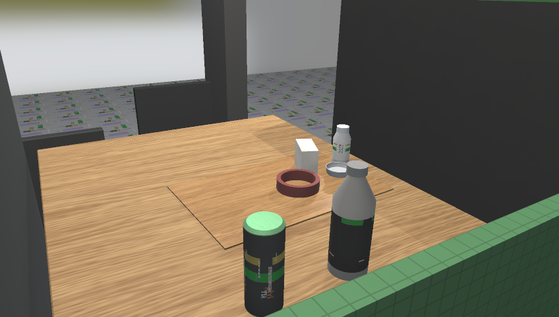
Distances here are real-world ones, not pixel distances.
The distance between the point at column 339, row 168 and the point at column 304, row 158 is 111 mm.
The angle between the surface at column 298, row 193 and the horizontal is 90°.
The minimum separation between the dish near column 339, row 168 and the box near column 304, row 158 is 24 mm.
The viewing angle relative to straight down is 68°.
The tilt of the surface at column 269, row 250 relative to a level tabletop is 90°.
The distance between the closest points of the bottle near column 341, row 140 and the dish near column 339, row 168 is 8 mm.
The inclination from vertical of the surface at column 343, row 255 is 0°.
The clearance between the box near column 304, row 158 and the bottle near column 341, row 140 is 54 mm.
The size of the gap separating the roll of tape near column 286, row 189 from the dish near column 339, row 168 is 51 mm.
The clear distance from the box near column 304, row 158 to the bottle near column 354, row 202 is 293 mm.
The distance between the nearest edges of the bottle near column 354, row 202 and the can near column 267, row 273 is 95 mm.
